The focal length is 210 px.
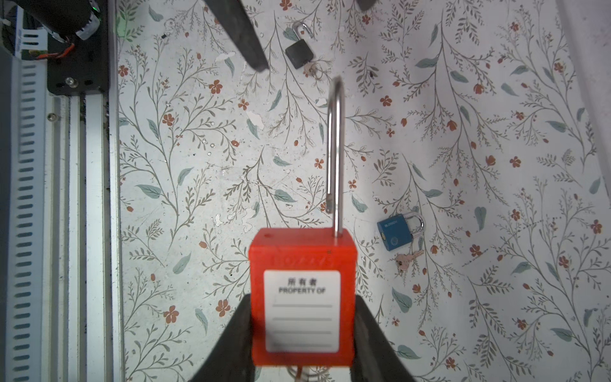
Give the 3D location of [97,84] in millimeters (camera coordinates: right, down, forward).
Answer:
(-275, -125, 285)

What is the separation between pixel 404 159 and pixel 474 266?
168 mm

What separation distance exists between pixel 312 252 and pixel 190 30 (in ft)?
1.232

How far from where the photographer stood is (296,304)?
78 mm

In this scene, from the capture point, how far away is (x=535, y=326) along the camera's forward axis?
0.294 meters

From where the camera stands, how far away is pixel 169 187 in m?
0.286

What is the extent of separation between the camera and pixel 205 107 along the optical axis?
0.990 ft

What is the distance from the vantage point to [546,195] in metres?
0.319

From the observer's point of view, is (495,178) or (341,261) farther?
(495,178)

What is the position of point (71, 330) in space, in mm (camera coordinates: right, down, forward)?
(-279, 165, 257)

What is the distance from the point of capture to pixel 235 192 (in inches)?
11.43

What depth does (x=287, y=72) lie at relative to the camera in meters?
0.316

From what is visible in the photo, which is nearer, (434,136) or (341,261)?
(341,261)

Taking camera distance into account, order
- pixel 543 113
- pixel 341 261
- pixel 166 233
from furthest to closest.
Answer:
pixel 543 113
pixel 166 233
pixel 341 261

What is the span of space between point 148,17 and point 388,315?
1.698 ft

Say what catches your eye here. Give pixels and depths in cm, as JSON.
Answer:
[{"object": "black padlock", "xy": [299, 53], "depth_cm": 30.8}]

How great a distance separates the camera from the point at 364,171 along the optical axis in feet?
1.001

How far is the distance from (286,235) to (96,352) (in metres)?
0.342
